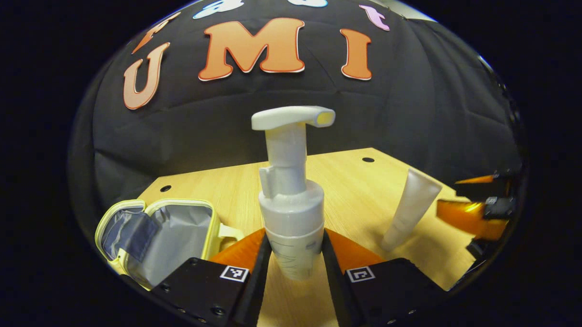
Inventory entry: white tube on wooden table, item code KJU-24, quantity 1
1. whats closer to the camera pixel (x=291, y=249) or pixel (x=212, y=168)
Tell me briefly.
Should be pixel (x=291, y=249).
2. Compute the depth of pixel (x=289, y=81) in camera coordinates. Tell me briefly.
Roughly 48.3cm.
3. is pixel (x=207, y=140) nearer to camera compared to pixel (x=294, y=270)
No.
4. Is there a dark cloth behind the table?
Yes, there is
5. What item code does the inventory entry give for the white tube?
KJU-24
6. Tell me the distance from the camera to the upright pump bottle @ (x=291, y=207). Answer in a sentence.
The depth is 8.9cm.
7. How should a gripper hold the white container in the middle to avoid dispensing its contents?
Grip its body, without pressing the top
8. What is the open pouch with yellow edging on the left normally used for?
Storing and carrying small items
